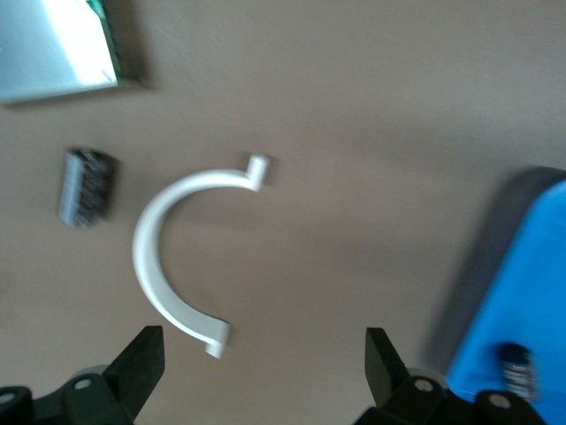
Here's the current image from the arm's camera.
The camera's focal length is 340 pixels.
Checking: how far is the white curved bracket from my camera right now? Roughly is fine. Write numbers in words.
Answer: Thirty-three centimetres
which way to nudge the arm for the dark cylindrical capacitor @ [89, 168], left or right
Answer: Left
Is the dark cylindrical capacitor @ [89, 168] beyond where the jaws end up after a 30 centimetres advance along their pointing direction?
Answer: No
Camera view: the white curved bracket left or right of the gripper?
Answer: Left
How much do I need to move up or down, in my own frame, to center the gripper on the dark cylindrical capacitor @ [89, 168]? Roughly is fine. Write numbers in words.
Answer: Nine centimetres up
